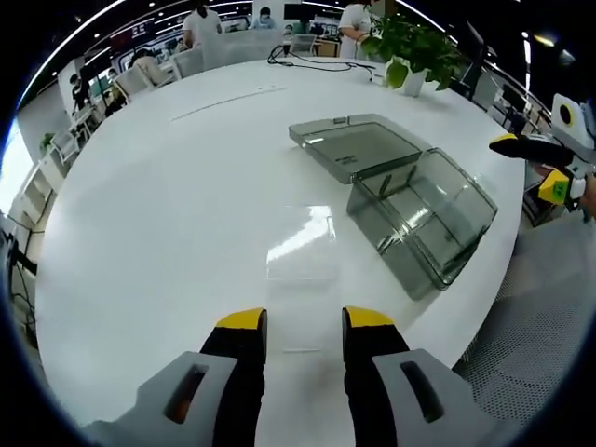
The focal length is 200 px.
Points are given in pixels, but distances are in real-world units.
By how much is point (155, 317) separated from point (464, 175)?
371 mm

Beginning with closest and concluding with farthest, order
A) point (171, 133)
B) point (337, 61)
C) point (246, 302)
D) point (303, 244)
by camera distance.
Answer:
1. point (246, 302)
2. point (303, 244)
3. point (171, 133)
4. point (337, 61)

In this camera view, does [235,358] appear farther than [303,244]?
No

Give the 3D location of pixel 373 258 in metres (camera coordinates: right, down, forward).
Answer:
(0.064, 0.032, 0.167)

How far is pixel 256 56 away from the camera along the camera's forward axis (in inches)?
30.77

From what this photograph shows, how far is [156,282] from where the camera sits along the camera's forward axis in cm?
14.0

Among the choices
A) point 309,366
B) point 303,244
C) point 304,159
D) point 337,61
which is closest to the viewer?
point 309,366

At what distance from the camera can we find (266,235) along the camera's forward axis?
0.176 m

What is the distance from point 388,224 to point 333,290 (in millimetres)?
67

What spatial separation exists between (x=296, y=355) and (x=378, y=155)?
0.719 feet

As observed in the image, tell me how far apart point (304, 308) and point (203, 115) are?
15.93 inches

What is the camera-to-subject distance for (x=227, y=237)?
17.2 cm

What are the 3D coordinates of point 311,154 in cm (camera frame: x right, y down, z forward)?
(0.9, -7.5, 20.7)

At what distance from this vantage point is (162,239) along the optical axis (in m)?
0.166

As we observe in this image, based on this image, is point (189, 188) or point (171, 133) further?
point (171, 133)

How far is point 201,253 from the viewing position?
161 mm

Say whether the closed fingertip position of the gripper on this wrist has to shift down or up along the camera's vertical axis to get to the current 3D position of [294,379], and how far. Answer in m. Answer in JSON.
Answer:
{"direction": "down", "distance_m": 0.054}

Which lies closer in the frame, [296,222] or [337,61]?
[296,222]

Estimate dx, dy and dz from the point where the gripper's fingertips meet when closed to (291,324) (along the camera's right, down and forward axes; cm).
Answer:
(-1.2, 1.8, 1.8)

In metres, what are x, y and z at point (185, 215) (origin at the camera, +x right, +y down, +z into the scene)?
(-0.126, -0.008, 0.184)

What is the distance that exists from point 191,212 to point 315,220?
0.132 m

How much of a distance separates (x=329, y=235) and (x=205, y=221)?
0.123 metres

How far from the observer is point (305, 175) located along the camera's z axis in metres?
0.223

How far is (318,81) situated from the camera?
1.553 ft

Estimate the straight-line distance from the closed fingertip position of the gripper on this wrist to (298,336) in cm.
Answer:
3.0

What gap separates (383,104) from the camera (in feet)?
1.300

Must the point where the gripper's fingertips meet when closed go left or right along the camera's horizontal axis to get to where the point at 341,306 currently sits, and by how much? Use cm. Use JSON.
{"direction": "right", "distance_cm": 2.7}
